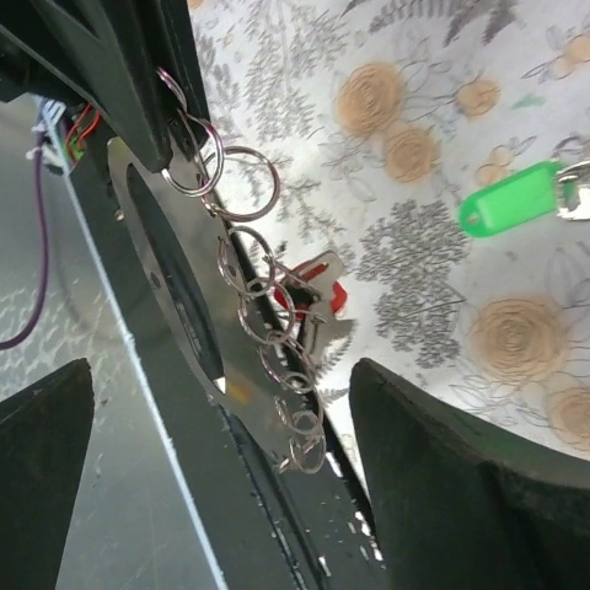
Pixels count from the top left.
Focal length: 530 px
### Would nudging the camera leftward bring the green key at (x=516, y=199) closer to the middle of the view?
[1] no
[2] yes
1

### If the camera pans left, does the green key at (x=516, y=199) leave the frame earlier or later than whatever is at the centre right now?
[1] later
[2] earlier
2

